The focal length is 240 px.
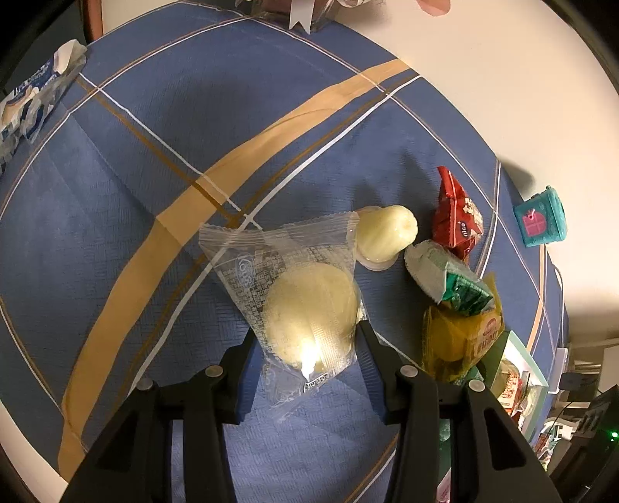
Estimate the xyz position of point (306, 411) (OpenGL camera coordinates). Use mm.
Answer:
(-1, -93, -132)

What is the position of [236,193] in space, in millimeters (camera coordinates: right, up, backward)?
(-45, 45, -141)

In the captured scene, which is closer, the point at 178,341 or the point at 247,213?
the point at 178,341

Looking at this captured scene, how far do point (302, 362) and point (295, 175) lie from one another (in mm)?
119

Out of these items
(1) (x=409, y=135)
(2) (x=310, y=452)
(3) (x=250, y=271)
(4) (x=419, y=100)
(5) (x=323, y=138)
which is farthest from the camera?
(4) (x=419, y=100)

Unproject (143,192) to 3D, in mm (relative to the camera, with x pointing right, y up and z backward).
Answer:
(-107, 47, -122)

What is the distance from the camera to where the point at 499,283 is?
21.2 centimetres

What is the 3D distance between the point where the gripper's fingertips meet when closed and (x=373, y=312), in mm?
53

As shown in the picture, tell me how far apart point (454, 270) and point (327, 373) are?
10.0 centimetres

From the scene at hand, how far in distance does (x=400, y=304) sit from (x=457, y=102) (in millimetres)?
352

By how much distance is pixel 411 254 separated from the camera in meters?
0.160

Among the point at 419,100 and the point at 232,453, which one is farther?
the point at 419,100

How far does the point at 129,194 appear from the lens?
11.8 cm

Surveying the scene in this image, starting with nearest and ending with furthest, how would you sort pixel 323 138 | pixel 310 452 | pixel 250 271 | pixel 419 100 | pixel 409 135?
pixel 250 271
pixel 310 452
pixel 323 138
pixel 409 135
pixel 419 100

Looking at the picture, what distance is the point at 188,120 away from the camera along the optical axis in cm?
13.8

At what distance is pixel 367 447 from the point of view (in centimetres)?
13.9

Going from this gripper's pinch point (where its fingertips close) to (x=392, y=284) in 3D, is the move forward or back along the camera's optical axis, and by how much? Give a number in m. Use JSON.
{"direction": "forward", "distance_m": 0.035}

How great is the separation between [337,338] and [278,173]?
0.112m

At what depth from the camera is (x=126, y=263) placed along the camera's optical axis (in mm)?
113

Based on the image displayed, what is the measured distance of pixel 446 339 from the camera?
139 mm

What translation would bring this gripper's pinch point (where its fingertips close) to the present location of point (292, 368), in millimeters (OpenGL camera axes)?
(-7, -11, 31)

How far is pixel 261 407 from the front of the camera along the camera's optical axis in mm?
124

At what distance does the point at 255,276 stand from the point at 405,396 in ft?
0.256

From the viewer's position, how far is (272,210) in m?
0.146

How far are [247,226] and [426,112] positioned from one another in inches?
10.40

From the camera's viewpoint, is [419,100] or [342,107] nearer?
[342,107]

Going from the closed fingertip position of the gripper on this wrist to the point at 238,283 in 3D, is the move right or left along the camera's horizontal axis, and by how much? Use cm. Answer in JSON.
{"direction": "left", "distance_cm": 3.3}
